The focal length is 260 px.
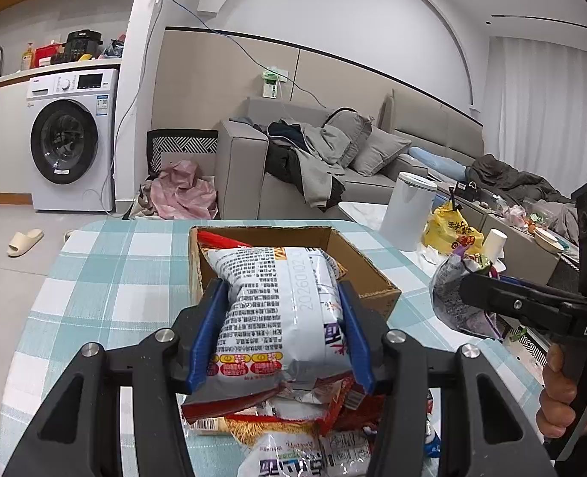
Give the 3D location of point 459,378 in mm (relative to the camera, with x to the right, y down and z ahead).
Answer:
(50, 43, 59)

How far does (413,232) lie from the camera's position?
3.465 feet

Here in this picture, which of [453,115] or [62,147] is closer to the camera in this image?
[62,147]

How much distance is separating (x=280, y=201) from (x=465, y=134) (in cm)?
354.9

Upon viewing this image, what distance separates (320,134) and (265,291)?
2366mm

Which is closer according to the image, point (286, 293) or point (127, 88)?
point (286, 293)

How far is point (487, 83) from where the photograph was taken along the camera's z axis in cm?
309.3

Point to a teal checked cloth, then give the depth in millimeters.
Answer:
(116, 273), 444 millimeters

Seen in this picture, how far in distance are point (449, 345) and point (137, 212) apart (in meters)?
1.926

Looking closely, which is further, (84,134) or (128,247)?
(84,134)

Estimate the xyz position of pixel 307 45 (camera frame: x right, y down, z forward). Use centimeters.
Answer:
(18.1, -210.6, 232.1)

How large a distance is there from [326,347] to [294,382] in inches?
0.74

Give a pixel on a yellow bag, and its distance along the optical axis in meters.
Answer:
(450, 230), 1.117 meters

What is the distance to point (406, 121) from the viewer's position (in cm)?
294.6

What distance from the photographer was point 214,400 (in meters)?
0.081

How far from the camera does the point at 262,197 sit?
1.797 m

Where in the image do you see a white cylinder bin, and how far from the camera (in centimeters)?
(408, 209), 100.8 centimeters

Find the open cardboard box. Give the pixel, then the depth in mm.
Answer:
(373,278), 387 mm

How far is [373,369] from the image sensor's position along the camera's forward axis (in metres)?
0.069

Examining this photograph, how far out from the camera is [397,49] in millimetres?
2574

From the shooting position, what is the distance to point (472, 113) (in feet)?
11.123
